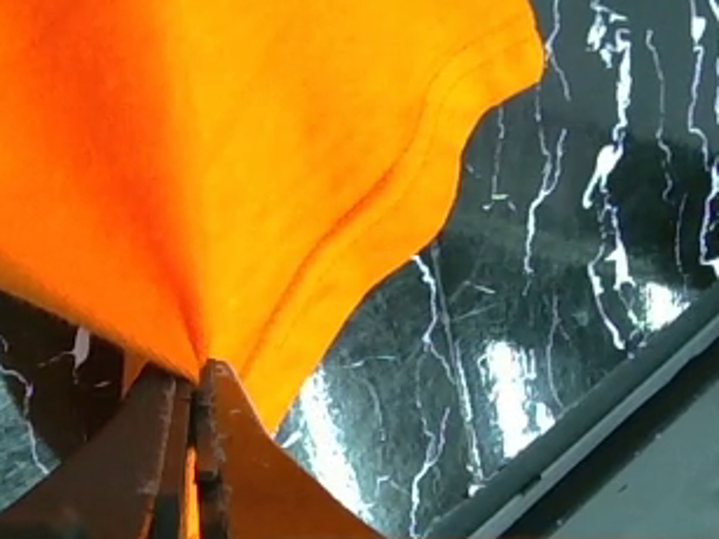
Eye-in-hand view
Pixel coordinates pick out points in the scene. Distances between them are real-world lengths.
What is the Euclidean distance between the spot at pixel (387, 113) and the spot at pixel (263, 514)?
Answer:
14.1 centimeters
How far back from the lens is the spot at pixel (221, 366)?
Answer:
14.2 centimeters
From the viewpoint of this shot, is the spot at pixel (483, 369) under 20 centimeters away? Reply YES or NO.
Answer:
NO
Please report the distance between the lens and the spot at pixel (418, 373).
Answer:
26.5 centimeters
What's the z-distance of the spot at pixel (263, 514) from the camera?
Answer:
8.5 centimeters
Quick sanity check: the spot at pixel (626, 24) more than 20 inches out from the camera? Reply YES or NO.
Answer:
NO
